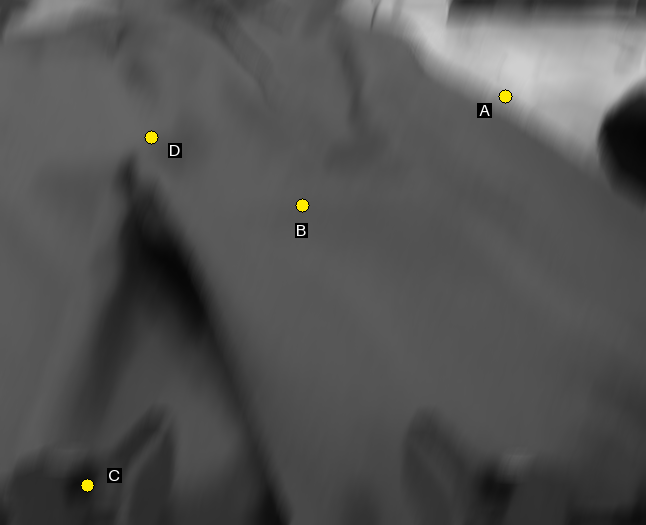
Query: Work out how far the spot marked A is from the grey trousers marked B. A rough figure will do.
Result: 33 centimetres.
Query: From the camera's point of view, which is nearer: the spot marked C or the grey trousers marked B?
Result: The spot marked C.
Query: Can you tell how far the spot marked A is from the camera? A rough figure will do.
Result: 63 centimetres.
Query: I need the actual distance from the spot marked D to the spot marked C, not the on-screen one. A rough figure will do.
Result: 34 centimetres.
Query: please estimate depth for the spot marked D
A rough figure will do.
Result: 42 centimetres.
